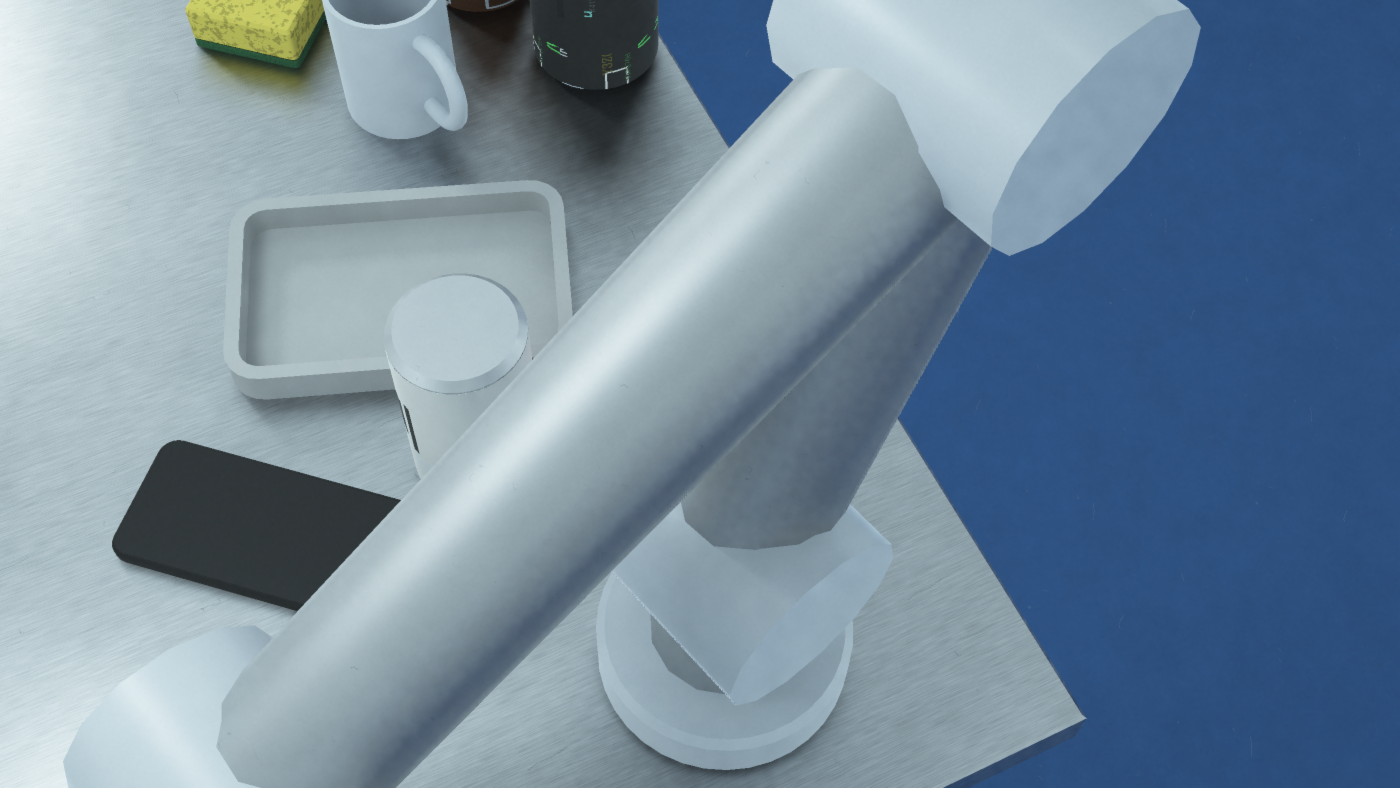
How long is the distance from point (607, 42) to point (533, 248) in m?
0.130

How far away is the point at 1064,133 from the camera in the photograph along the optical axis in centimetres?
48.5

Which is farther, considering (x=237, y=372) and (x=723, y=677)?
(x=237, y=372)

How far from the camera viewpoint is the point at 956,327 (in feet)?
6.635

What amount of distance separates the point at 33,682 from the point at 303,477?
6.28 inches

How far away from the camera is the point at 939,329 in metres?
0.577

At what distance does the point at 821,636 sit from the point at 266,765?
0.241m

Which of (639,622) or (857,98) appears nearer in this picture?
(857,98)

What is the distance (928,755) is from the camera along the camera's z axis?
775mm

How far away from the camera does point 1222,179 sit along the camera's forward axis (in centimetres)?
215.4

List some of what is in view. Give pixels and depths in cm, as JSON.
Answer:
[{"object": "mug", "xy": [397, 65], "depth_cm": 90.9}, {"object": "tray", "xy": [362, 261], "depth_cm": 91.1}]

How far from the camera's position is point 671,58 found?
99.9 cm

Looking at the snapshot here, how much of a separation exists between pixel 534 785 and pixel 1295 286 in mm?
1578

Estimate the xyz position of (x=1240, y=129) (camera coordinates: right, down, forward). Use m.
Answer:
(0.727, -0.356, 2.199)

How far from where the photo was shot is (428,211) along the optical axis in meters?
0.923

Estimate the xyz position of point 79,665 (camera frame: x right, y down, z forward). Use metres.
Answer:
(-0.299, 0.131, 0.788)

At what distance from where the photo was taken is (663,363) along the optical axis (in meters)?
0.526

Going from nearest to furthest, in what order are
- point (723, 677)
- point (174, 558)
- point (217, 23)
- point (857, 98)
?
point (857, 98), point (723, 677), point (174, 558), point (217, 23)
